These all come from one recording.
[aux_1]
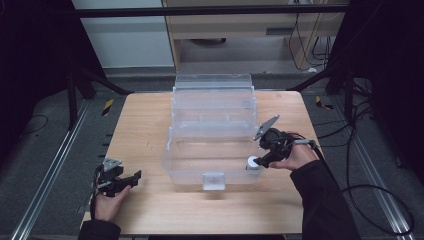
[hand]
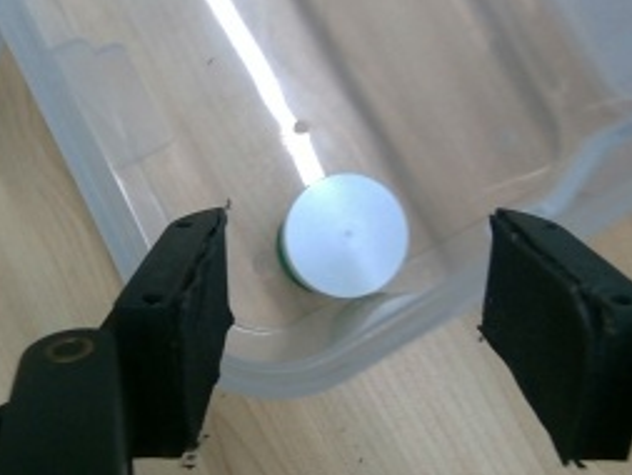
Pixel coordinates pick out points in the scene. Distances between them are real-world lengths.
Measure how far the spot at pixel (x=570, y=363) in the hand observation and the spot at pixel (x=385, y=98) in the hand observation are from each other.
7.0 inches
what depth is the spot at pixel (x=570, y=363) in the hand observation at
3.0 inches
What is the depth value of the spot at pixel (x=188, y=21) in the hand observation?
9.0 inches
